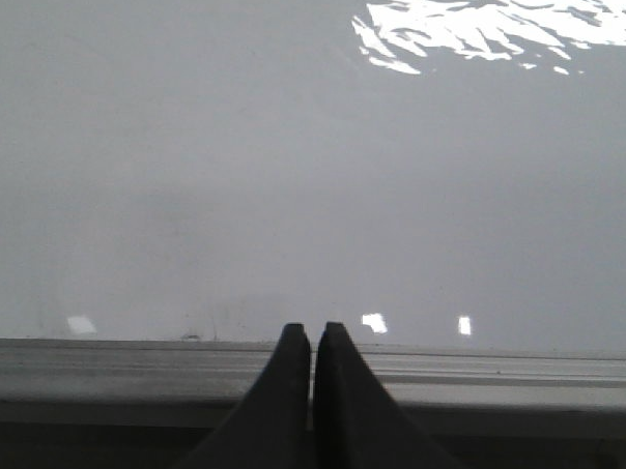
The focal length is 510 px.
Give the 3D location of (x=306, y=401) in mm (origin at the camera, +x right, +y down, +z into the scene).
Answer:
(-1, 28, 86)

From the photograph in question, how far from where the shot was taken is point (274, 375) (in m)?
0.09

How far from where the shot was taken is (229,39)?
18.0cm

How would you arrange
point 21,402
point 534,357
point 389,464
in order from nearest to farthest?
point 389,464 < point 21,402 < point 534,357

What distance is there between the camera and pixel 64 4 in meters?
0.18

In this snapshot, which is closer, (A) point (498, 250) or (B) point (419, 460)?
(B) point (419, 460)

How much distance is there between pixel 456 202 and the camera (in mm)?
173

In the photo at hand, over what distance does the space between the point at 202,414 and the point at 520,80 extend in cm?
14.9

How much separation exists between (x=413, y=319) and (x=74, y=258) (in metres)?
0.12

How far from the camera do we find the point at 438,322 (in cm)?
17.2

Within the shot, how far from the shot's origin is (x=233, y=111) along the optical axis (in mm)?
179

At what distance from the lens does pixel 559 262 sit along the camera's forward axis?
17.1 centimetres

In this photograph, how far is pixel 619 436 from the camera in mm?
161

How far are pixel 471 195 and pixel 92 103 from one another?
13.6 centimetres

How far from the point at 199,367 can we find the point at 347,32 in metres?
0.12

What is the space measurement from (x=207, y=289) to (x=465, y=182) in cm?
9.5

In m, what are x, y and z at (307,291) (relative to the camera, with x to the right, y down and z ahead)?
(-0.002, 0.019, 0.174)

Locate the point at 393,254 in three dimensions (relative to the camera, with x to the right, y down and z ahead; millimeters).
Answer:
(27, 7, 174)

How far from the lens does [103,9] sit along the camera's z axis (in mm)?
183

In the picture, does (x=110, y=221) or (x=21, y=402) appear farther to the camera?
(x=110, y=221)

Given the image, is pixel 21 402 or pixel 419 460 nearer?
pixel 419 460

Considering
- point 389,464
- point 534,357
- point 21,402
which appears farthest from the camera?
point 534,357

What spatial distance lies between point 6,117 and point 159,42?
0.197ft
